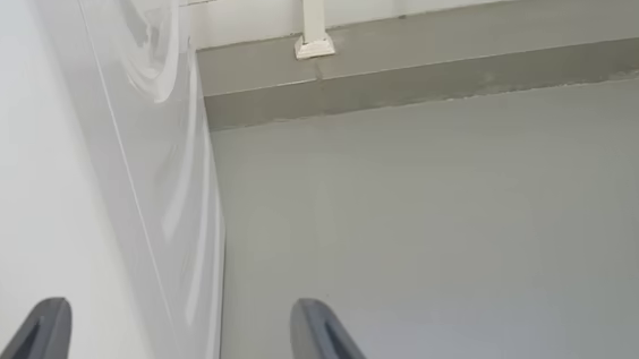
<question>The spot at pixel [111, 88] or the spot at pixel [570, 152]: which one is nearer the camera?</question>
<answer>spot at pixel [111, 88]</answer>
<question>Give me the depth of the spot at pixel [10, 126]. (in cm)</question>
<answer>21.6</answer>
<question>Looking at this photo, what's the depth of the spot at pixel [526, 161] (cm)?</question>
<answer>83.6</answer>
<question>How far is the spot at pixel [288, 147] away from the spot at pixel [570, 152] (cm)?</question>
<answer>37.3</answer>
